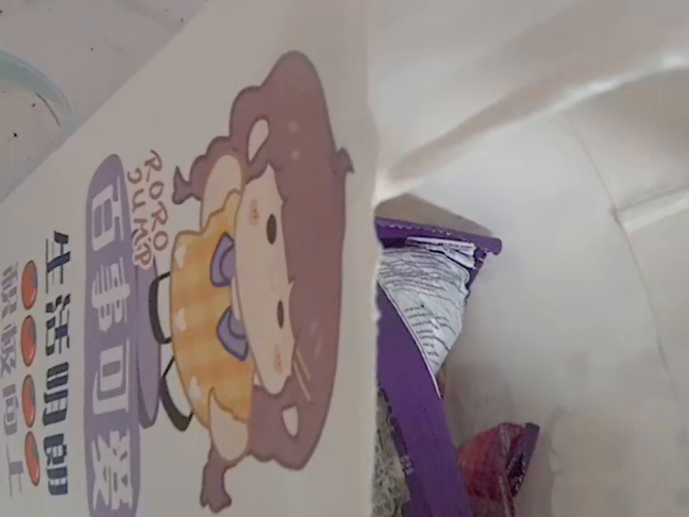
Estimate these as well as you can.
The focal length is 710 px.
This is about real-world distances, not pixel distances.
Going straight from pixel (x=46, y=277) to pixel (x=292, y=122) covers 0.136 metres.
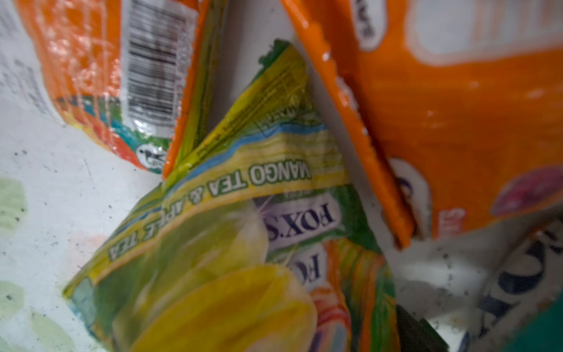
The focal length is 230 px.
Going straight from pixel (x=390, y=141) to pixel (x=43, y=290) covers 0.203 metres.
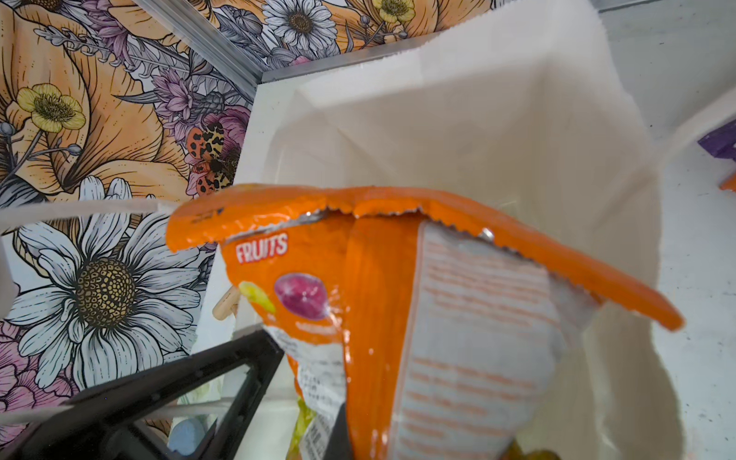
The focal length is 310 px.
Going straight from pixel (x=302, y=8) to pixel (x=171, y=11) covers 0.231 metres.
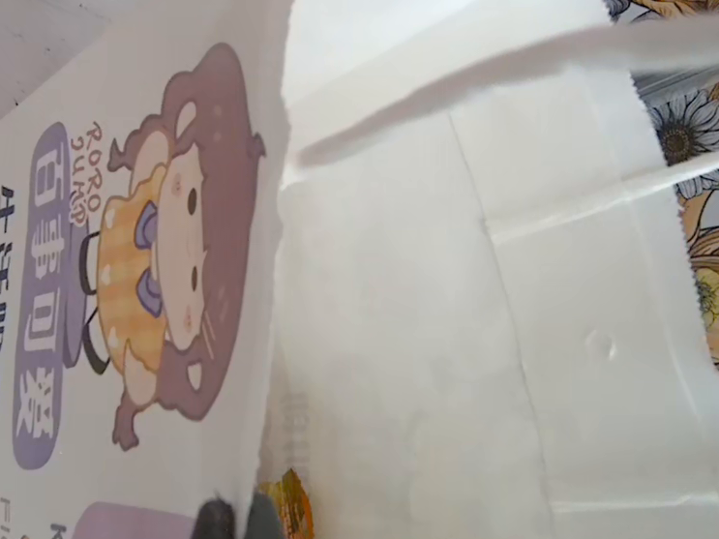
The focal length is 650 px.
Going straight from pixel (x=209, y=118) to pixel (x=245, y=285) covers 0.034 metres.
